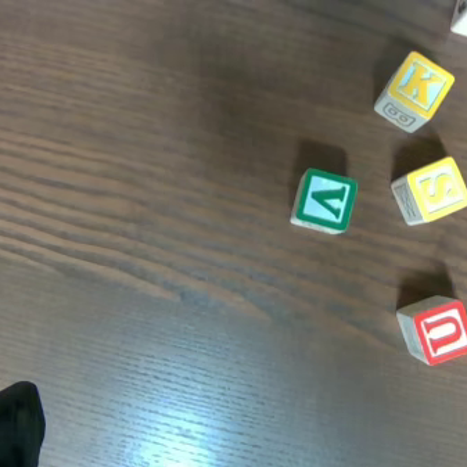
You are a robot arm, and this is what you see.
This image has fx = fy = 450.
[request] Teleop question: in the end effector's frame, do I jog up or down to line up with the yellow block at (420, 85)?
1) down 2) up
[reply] 2
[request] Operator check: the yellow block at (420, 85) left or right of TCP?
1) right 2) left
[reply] 1
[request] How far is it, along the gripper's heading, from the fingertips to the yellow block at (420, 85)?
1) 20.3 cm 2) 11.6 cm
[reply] 1
